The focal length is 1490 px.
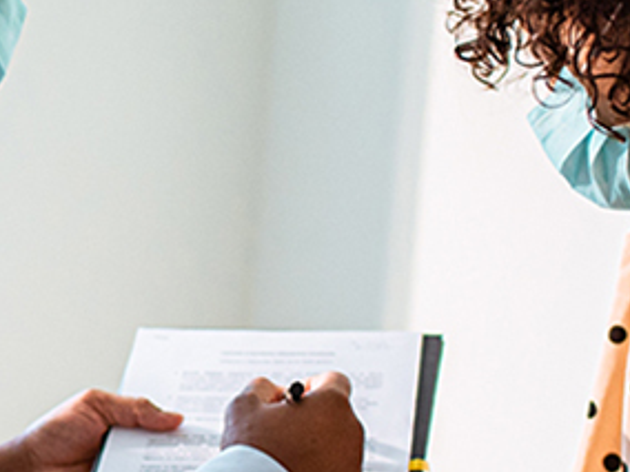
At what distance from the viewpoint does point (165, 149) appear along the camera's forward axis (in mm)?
2948

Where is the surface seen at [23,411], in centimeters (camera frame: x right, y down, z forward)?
(-54, 33, 279)

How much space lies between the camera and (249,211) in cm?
309

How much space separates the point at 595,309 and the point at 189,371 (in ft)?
3.52

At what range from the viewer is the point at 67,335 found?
2.85 m

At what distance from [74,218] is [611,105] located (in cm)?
168

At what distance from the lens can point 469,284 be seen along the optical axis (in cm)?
257

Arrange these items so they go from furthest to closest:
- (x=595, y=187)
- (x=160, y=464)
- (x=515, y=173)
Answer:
(x=515, y=173), (x=595, y=187), (x=160, y=464)

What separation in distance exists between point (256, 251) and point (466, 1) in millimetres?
1759

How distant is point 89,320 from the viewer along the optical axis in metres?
2.89

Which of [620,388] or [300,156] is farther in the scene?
[300,156]

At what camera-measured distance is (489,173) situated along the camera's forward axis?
99.4 inches

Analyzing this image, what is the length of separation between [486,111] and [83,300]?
2.90 ft

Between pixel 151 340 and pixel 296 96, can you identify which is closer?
pixel 151 340

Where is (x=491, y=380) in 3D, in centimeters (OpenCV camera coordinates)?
(30, 25, 254)

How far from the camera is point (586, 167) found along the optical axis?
1.60m

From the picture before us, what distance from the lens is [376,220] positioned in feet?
9.15

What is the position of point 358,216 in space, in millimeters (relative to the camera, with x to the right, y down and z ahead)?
(83, -38, 2829)

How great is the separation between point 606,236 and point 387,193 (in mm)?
557

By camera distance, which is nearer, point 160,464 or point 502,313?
point 160,464

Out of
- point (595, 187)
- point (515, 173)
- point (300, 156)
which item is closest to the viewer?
point (595, 187)

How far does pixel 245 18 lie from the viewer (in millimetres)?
3006

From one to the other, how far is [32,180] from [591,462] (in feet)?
4.92
